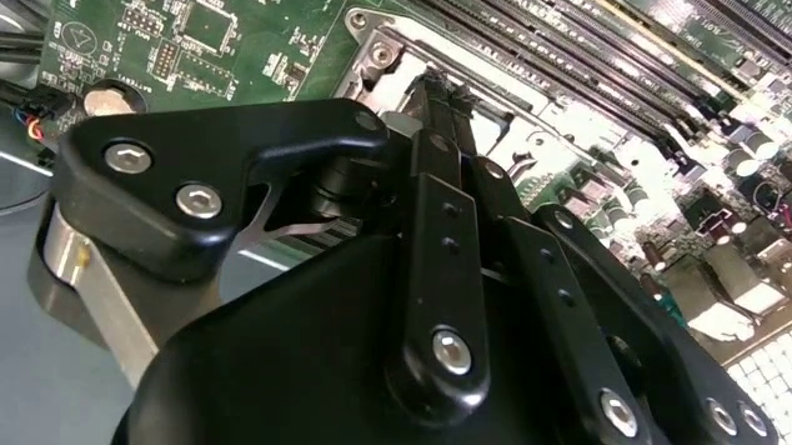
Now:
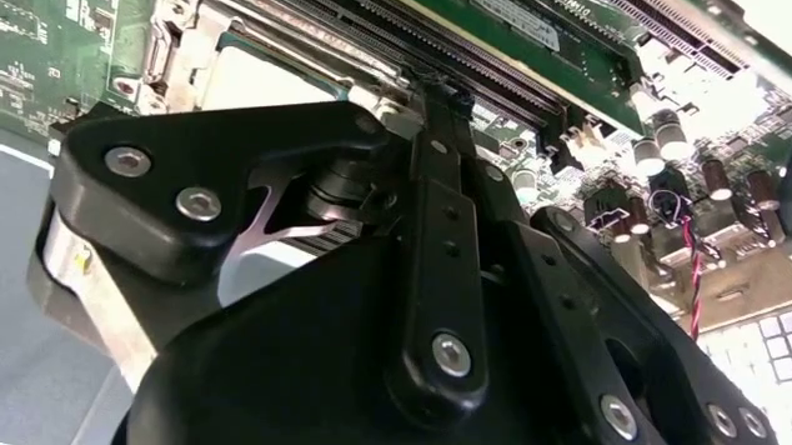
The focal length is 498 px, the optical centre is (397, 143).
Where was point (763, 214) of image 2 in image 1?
out of view
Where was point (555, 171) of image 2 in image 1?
[685, 172]
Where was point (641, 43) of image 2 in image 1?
[737, 66]
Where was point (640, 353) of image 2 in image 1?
on the gripper
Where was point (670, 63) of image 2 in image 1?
[759, 80]
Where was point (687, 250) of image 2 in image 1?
[780, 242]
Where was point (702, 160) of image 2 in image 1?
[779, 163]
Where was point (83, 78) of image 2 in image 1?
hidden
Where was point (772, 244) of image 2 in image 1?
out of view
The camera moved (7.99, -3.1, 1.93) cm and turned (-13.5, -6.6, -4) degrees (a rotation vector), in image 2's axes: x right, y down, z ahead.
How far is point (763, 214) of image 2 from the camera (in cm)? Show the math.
Same point in image 1: out of view, so can't triangulate
Depth ≈ 16.3 cm
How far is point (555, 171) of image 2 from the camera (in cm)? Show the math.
Same point in image 1: (685, 172)
Lens distortion: small
Corrected for the turn = (685, 172) rotated by (13.5, 6.6, 4) degrees = (772, 75)
Parallax in x = 772 - 555 = 217 px
Pixels from centre = 772 - 397 = 375 px
Depth = (focal length * move right - pixels from centre * move ahead) / parallax = (498 * 7.99 - 375 * 1.93) / 217 = (3979.02 - 723.75) / 217 = 3255.27 / 217 = 15.0 cm
